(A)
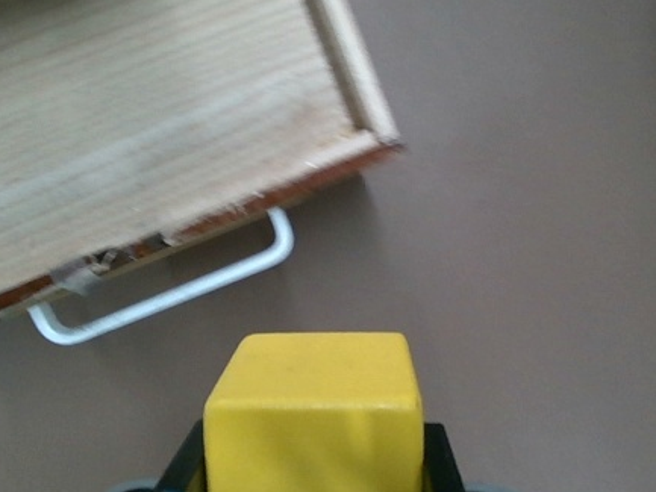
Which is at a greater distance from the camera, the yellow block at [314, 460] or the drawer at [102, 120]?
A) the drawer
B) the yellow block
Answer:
A)
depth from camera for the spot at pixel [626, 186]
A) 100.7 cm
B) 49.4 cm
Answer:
B)
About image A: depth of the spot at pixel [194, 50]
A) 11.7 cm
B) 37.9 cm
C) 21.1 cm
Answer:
B)
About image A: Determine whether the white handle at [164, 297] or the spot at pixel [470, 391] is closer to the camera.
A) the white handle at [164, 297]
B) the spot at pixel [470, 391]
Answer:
A)
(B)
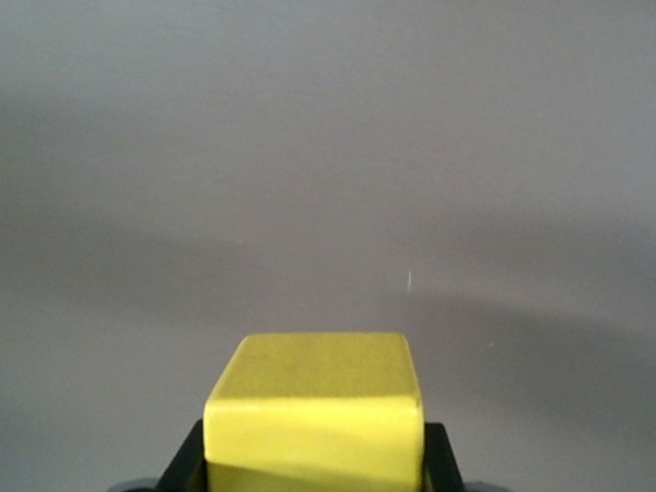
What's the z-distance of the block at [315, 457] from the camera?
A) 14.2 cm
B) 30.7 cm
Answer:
A)
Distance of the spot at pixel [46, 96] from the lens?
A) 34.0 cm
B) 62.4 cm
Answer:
A)
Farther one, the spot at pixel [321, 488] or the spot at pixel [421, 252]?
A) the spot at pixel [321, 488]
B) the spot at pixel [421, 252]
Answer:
B)
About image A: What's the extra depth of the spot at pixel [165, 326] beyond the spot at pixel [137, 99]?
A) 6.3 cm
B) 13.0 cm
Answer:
B)
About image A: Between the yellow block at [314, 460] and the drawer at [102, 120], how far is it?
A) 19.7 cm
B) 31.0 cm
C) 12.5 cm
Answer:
B)
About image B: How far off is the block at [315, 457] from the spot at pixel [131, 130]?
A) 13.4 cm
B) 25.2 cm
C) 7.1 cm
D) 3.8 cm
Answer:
B)
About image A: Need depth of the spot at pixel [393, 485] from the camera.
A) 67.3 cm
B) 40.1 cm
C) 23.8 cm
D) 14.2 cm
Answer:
D)
